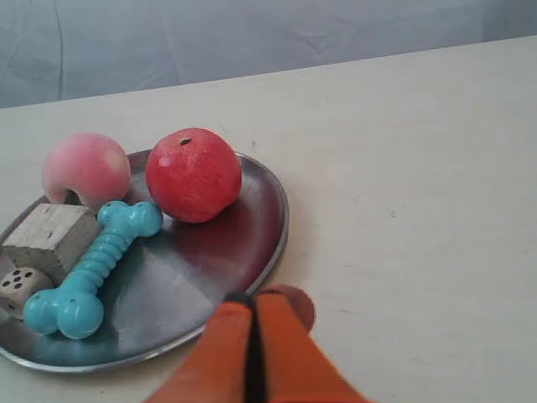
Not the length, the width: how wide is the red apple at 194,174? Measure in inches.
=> 3.1
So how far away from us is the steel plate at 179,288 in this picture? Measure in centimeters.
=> 37.2
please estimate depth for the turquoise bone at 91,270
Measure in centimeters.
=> 37.2
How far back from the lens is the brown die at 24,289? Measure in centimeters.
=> 36.1
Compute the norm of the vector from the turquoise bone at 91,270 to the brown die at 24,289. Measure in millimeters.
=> 48
